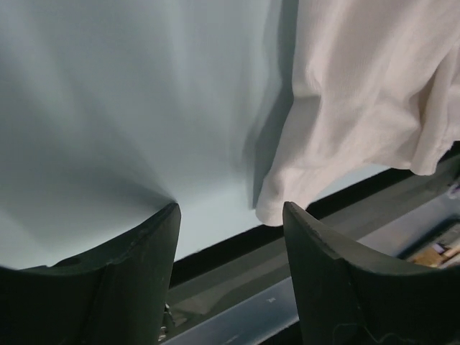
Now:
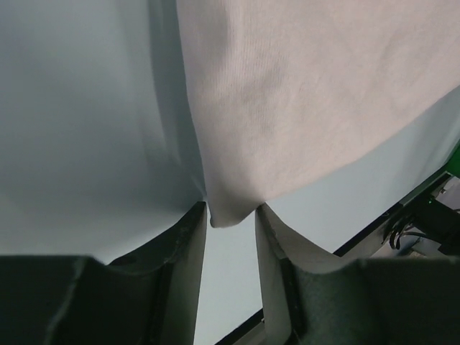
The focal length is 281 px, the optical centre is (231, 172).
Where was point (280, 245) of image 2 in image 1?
on the gripper
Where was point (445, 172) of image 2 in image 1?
out of view
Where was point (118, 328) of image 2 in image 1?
on the gripper
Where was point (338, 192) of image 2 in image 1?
out of view
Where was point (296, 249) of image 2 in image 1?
on the gripper
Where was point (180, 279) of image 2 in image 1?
on the gripper
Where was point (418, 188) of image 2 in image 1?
out of view
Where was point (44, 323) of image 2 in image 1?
on the gripper
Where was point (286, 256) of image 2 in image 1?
on the gripper
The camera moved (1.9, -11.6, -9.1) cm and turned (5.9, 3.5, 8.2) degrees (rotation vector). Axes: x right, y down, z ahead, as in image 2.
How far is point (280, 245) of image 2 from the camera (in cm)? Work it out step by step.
Same point in image 1: it moves with the camera, so can't triangulate
Depth by eye ≈ 8.7 cm
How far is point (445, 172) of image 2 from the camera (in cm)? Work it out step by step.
Same point in image 1: out of view, so can't triangulate
Depth by eye ≈ 54.4 cm
